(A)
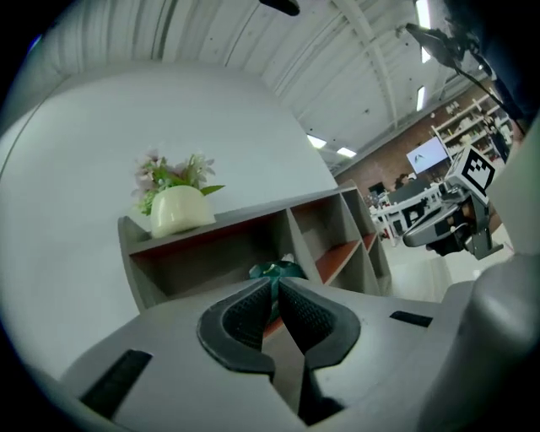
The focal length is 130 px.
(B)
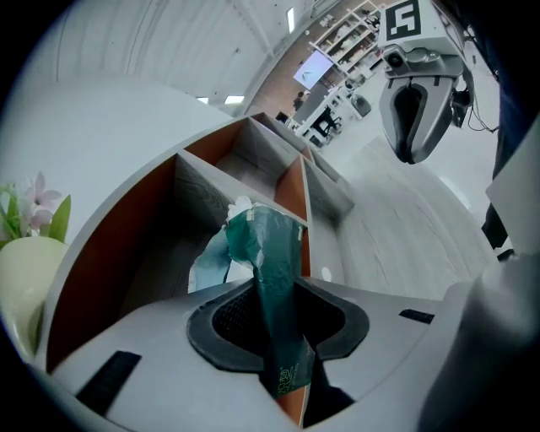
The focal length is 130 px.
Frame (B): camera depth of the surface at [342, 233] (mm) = 503
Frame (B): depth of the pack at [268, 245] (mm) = 111
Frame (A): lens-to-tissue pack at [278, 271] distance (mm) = 239
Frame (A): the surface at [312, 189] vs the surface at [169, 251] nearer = surface at [169, 251]
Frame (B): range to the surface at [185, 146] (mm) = 130
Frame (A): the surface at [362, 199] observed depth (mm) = 596
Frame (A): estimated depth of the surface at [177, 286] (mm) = 221
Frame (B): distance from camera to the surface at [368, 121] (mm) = 1570
